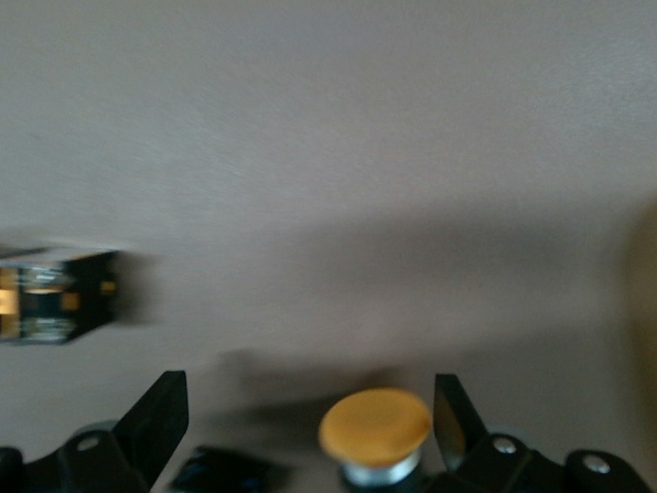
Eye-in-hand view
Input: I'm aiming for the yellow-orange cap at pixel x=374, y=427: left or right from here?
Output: right
